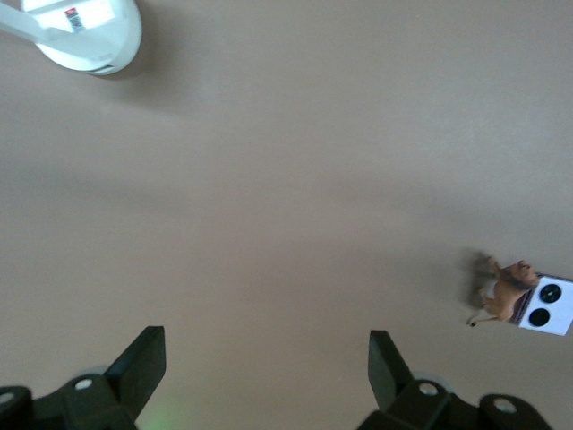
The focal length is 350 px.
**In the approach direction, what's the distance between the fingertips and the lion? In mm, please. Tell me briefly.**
Measured along the approach axis, the fingertips are short of the lion by 285 millimeters.

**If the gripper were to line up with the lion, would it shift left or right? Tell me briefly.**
For alignment with the lion, the direction of travel is right.

